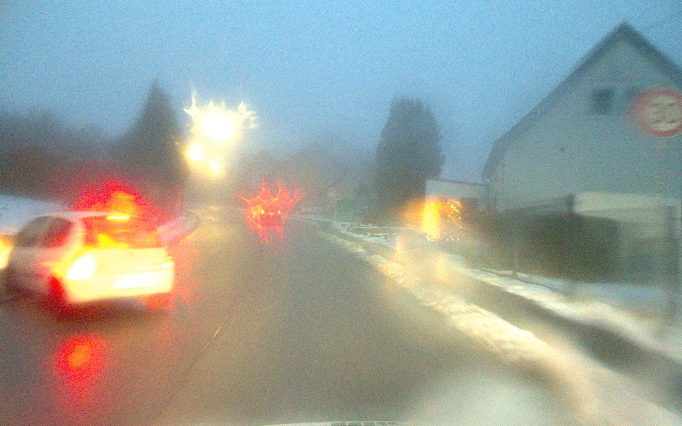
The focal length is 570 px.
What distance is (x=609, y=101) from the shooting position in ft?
75.6

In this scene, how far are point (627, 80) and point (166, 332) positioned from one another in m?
21.3

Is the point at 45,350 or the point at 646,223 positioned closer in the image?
the point at 45,350

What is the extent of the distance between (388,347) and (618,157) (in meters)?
19.4

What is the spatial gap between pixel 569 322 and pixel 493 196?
24.6 m

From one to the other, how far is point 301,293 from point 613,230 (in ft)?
28.2

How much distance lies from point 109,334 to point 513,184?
19.0m

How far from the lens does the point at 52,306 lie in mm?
7404

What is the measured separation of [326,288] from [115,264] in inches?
183

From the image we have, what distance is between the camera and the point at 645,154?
74.2 ft

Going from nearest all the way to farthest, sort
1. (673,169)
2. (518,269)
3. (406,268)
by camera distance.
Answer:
(406,268), (518,269), (673,169)

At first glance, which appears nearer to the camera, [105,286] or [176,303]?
[105,286]

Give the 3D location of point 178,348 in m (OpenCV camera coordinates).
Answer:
(-1.90, 1.50, 6.48)

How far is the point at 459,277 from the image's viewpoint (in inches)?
527

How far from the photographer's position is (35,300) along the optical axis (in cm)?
865

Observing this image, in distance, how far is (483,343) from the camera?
702cm

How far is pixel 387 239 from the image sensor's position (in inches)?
1074

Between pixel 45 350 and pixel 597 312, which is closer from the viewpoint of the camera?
pixel 45 350

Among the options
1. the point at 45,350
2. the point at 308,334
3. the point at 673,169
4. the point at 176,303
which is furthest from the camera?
the point at 673,169

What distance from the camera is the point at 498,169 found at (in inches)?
1129

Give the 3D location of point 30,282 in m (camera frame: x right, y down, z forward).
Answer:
(-4.70, 1.03, 8.52)

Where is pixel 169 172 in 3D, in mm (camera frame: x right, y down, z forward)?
(-15202, -3058, 49201)

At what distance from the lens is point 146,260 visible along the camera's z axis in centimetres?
796
